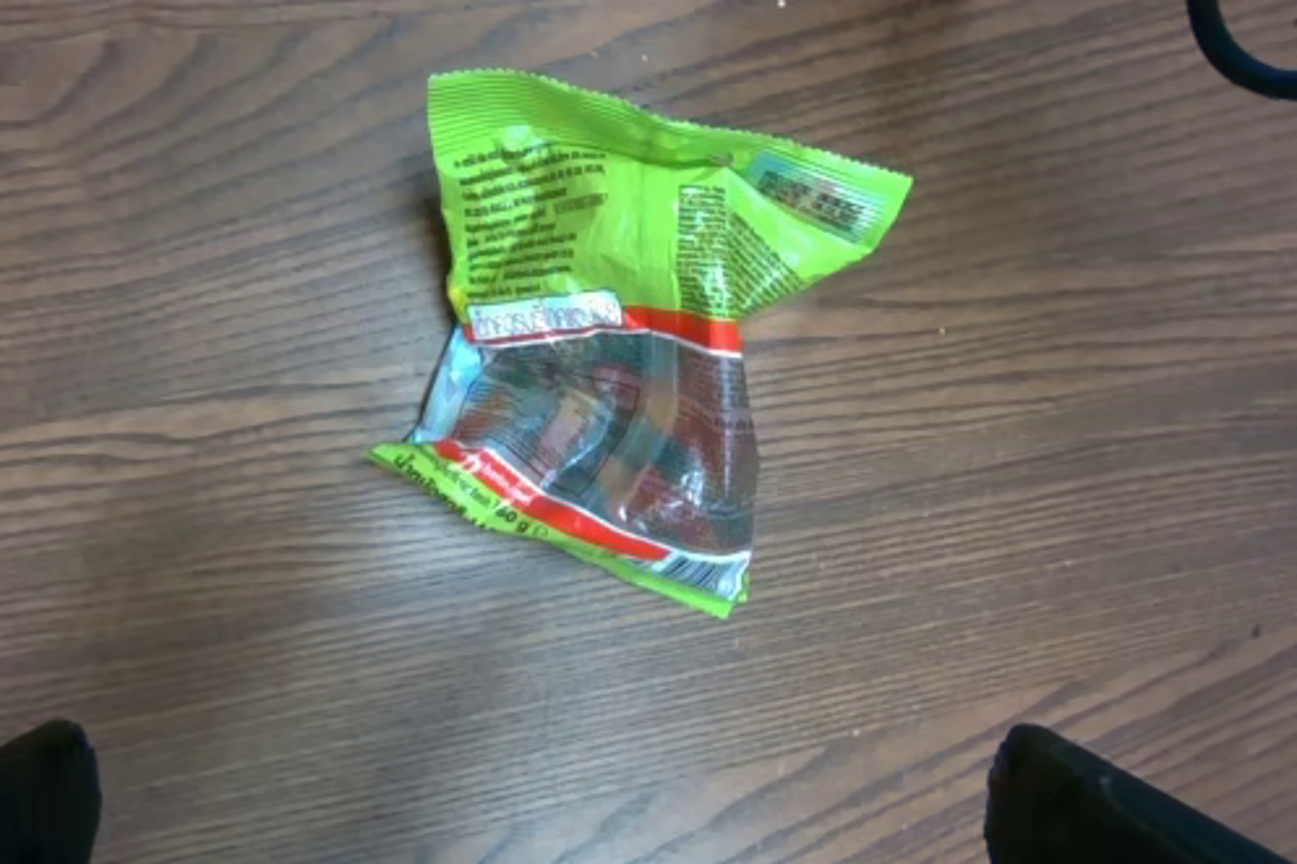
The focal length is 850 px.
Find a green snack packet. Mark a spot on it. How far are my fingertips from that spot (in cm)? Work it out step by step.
Where the fingertips would meet: at (523, 773), depth ≈ 9.5 cm
Green snack packet: at (640, 223), depth ≈ 24.7 cm
Forward = object depth − fingertip depth = 24.7 − 9.5 = 15.2 cm
Right of the fingertips ≈ 3.3 cm
Down from the fingertips ≈ -10.7 cm
Distance = √(forward² + right² + down²) = √(15.2² + 3.3² + (-10.7)²) = 18.9 cm
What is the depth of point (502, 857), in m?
0.29
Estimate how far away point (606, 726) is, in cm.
29.9
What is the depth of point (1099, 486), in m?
0.34
